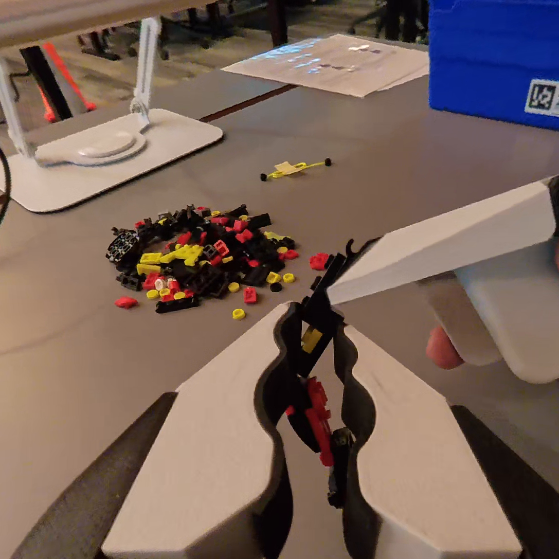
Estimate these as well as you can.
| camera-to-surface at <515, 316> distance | 12.0 cm |
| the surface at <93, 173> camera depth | 48.1 cm |
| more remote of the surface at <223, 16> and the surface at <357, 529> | the surface at <223, 16> |
